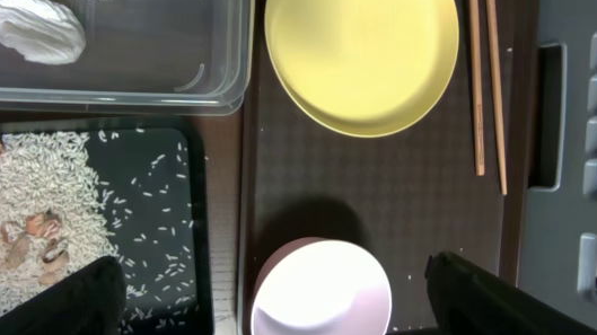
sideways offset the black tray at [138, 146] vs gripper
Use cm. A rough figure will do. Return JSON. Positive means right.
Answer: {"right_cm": -11}
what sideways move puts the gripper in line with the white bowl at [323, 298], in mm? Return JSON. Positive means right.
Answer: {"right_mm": 47}
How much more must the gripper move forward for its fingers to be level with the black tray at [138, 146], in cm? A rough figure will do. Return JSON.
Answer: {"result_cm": 19}
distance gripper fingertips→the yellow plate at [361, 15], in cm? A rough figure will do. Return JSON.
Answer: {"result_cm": 29}
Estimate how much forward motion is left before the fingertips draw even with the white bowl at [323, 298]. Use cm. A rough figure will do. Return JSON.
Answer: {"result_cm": 17}
